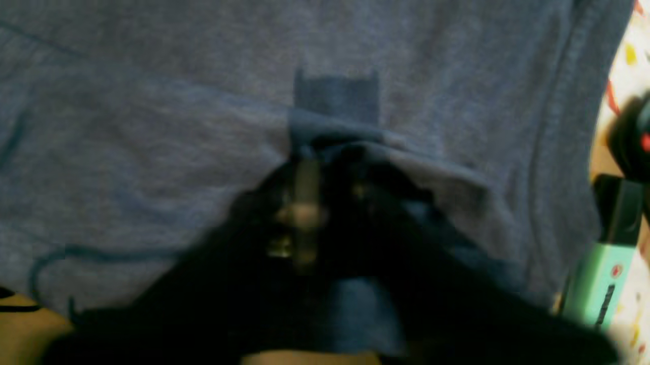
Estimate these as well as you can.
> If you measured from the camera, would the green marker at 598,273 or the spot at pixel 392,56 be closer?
Pretty sure it's the spot at pixel 392,56.
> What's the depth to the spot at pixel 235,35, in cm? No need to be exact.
Close to 10 cm.
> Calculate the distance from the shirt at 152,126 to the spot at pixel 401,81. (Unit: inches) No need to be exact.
About 4 in.
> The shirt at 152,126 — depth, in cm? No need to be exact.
Around 9 cm.
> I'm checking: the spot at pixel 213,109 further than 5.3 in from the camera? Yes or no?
No.
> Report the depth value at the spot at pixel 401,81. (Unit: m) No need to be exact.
Estimated at 0.11 m.
